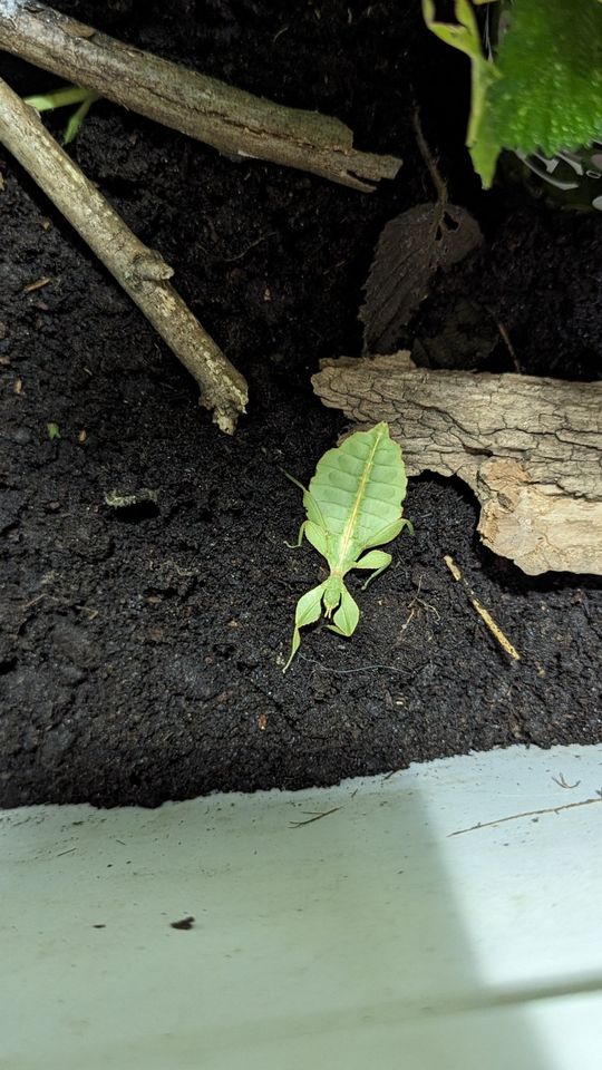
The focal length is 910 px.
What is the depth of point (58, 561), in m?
0.21
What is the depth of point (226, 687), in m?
0.21
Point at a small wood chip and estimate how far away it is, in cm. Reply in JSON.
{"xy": [483, 611], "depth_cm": 22.4}
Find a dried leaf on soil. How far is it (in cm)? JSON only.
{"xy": [411, 266], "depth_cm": 21.9}
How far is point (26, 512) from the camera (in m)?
0.21
